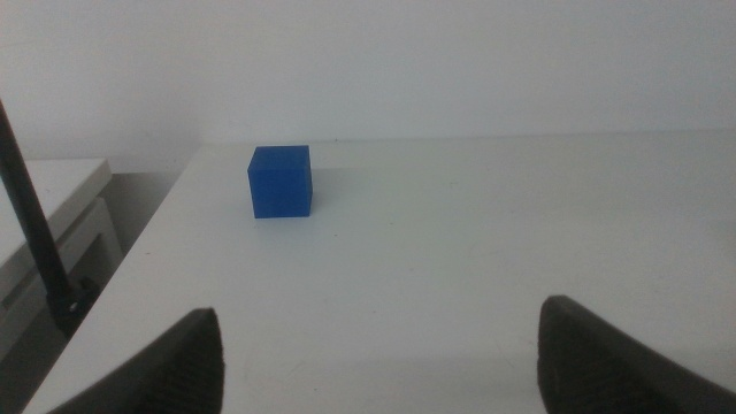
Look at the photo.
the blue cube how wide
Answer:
5.5 cm.
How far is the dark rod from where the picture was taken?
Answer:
44.4 cm.
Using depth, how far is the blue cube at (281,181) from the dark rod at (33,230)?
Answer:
21.1 cm.
